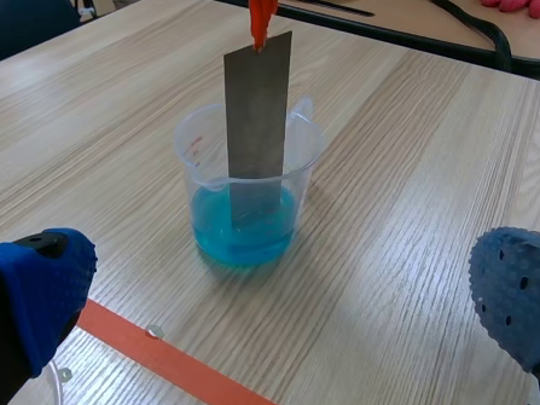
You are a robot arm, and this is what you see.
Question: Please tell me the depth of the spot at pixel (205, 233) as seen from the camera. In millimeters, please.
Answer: Around 321 mm.

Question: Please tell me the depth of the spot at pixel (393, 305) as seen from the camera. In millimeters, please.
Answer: Around 320 mm.

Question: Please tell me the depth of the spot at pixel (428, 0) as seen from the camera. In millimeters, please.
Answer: Around 790 mm.

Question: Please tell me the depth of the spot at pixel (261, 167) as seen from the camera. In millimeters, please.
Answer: Around 304 mm.

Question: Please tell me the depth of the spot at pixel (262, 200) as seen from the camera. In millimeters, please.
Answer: Around 298 mm.

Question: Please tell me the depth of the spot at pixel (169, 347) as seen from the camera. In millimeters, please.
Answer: Around 284 mm.

